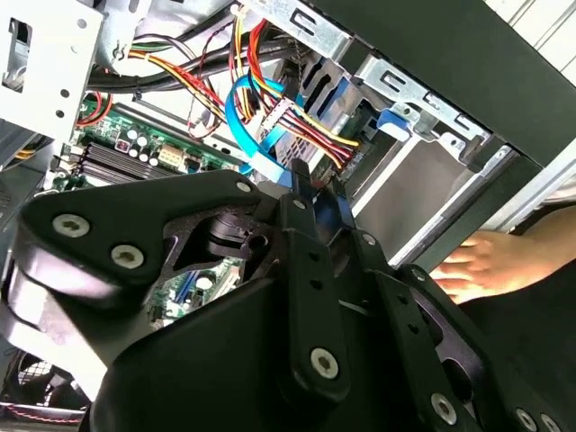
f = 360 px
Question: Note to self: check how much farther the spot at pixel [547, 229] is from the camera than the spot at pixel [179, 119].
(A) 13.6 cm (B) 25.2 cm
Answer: (A)

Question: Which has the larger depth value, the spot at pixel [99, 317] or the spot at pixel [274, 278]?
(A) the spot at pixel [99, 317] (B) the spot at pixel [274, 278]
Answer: (B)

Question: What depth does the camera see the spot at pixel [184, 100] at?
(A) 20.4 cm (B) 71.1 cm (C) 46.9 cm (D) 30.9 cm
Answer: (D)

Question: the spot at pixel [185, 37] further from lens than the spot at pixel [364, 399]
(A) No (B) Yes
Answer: (B)

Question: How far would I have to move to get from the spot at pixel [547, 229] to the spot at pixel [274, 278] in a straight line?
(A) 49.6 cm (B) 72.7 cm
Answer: (A)

